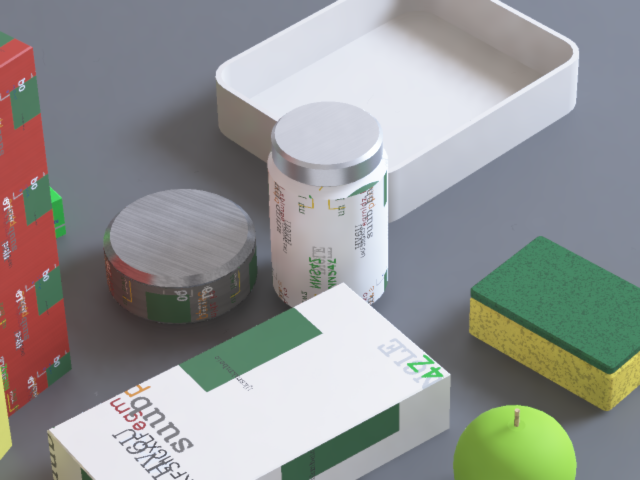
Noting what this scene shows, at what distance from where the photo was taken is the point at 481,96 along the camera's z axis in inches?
55.80

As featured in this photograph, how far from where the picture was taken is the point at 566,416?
120.2 centimetres

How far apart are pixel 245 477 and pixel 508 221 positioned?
286mm

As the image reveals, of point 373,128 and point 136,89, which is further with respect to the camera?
point 136,89

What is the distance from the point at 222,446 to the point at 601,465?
0.649 feet

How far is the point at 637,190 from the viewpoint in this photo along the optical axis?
1347 millimetres

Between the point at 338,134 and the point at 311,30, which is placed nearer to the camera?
the point at 338,134

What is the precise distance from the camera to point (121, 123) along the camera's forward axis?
1.408 meters

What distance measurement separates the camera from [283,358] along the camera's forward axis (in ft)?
3.878

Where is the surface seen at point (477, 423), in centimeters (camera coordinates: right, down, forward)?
(7.8, 9.1, 112.7)

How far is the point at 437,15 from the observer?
1.486 m

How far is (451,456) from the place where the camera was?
118.1 cm

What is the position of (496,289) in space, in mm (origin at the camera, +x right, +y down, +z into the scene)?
(95, 27, 1230)

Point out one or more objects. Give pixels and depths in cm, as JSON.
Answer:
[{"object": "sponge", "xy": [562, 321], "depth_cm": 120.9}, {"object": "tray", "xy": [412, 80], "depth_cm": 143.2}]

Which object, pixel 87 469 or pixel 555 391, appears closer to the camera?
pixel 87 469

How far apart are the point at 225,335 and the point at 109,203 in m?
0.138

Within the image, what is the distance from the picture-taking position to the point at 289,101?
4.650 feet

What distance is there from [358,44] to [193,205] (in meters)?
0.226
